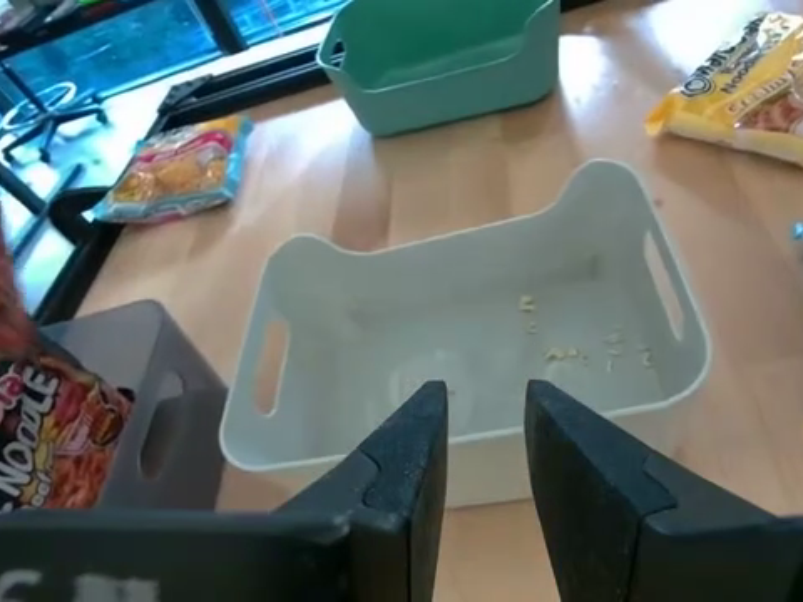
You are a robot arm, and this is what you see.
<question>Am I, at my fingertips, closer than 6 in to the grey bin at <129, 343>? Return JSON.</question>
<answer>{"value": false}</answer>
